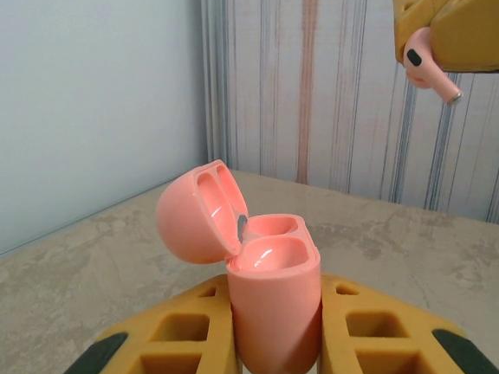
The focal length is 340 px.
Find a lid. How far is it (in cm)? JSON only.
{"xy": [203, 205], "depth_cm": 7.4}
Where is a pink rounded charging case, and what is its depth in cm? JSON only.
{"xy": [274, 272], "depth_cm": 6.8}
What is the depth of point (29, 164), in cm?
58.3
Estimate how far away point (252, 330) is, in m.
0.071
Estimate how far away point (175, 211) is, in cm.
7.5
